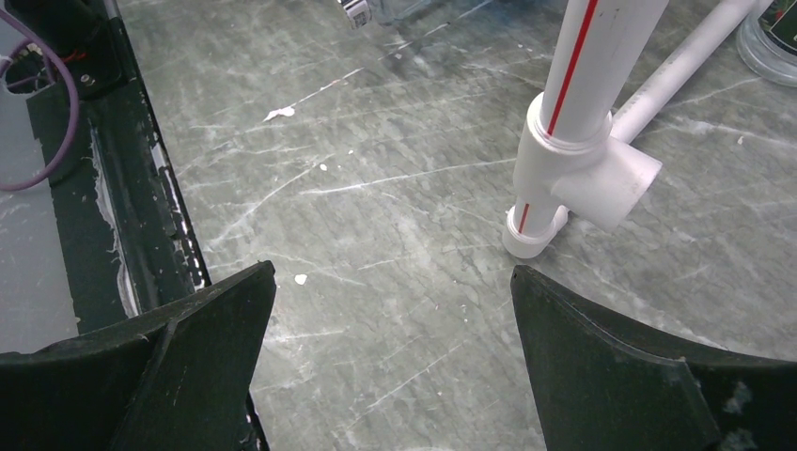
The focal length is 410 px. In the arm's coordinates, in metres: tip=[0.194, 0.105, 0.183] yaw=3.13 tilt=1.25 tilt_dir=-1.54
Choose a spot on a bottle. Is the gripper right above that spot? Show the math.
Bottle: pixel (768, 32)
Going straight down, the gripper lands at: (430, 333)
Error right in the image ≈ 0.282 m
Error up in the image ≈ 0.230 m
Image right, in the arm's axes = (cos(yaw), sin(yaw)) = (cos(3.13), sin(3.13)) = (-1.000, 0.012)
Image up, in the arm's axes = (-sin(yaw), cos(yaw)) = (-0.012, -1.000)
Move = error right × image right + error up × image up = 0.282 × (-1.000, 0.012) + 0.230 × (-0.012, -1.000) = (-0.285, -0.227) m
New position = tip + move = (0.194, 0.105) + (-0.285, -0.227) = (-0.091, -0.122) m
Distance to move = √((-0.285)² + (-0.227)²) = 0.364 m
Lined up (within 0.02 m)? 0.364 ≥ 0.02, so no
